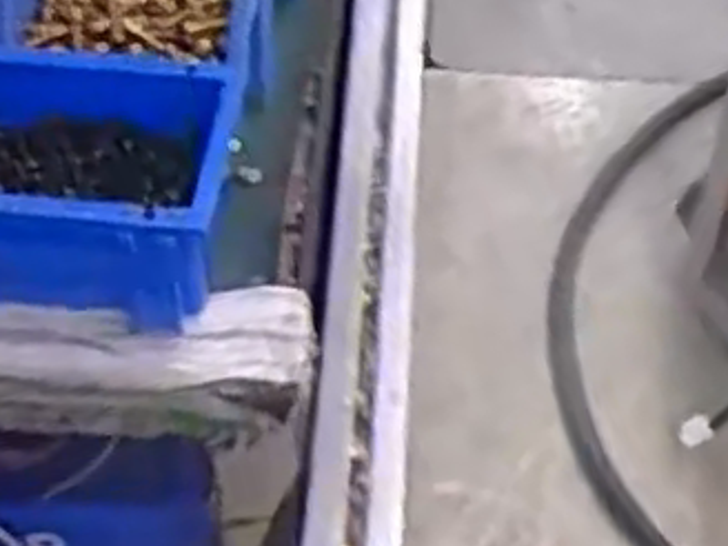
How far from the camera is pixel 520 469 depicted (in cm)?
58.7

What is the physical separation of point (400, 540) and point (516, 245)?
0.170m

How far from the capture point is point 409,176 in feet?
2.317

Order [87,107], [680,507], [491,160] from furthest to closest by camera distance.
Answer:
[491,160]
[87,107]
[680,507]

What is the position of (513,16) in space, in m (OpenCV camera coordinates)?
(0.087, -0.149, 0.786)

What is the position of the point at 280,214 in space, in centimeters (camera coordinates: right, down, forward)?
(-3.9, -2.8, 64.5)

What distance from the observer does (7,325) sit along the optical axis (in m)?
0.607

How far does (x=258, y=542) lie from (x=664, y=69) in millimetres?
331

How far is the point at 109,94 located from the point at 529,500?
0.843 ft

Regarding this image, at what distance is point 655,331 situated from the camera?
2.095ft

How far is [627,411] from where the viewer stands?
1.996 feet

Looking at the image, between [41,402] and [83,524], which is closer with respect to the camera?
[41,402]

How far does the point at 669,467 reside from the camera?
0.587 meters

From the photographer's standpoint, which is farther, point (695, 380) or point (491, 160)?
point (491, 160)

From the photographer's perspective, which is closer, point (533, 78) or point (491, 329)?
point (491, 329)

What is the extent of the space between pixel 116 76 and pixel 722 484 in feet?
1.047

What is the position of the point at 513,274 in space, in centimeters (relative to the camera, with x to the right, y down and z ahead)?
(7.3, 0.1, 66.0)

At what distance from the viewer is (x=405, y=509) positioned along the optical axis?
579 millimetres

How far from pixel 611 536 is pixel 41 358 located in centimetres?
25.0

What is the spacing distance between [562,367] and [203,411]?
16.2cm

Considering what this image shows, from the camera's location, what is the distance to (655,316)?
64.4 cm

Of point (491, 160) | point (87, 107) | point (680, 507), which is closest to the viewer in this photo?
point (680, 507)

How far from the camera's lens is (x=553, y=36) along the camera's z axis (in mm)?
778
